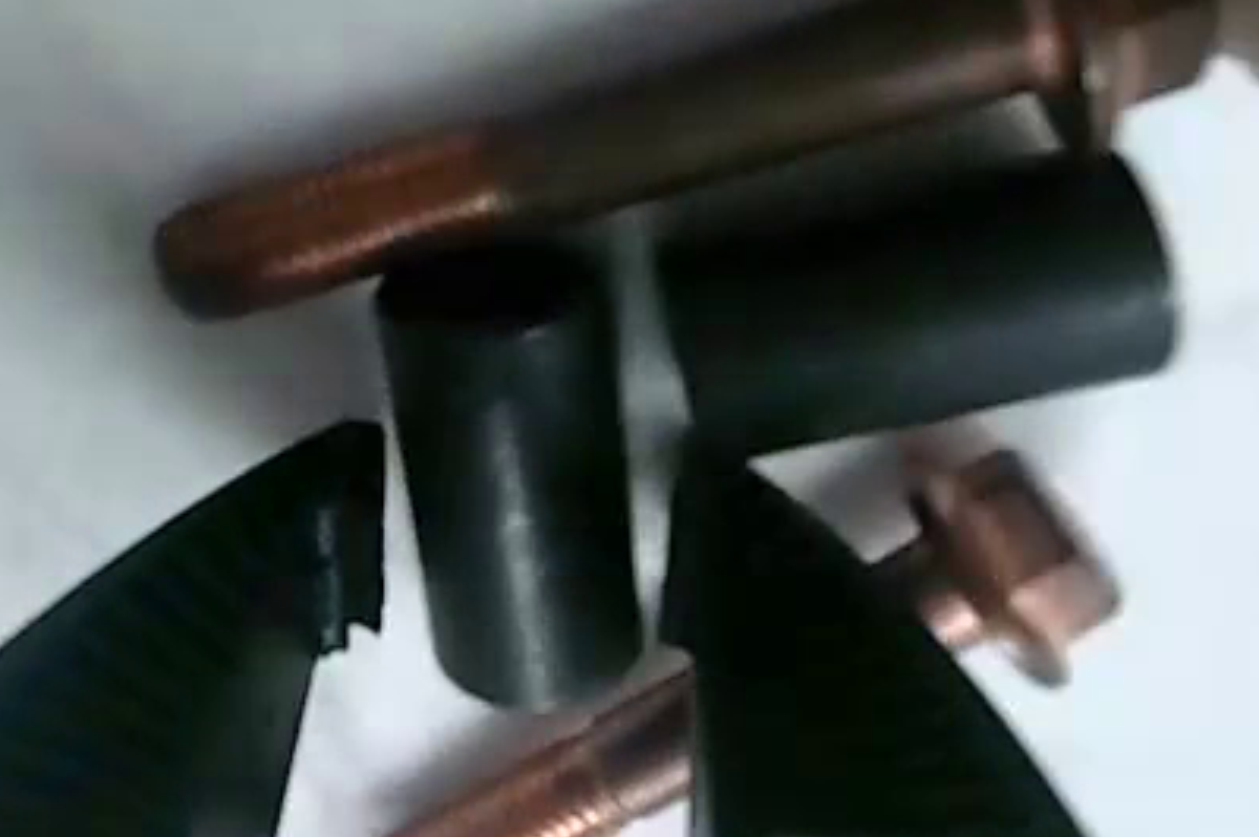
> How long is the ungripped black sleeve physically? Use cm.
About 3.8 cm, I think.
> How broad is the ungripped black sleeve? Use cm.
Just about 1.7 cm.
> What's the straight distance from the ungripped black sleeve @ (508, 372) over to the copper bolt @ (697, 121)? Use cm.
Somewhere around 2.3 cm.
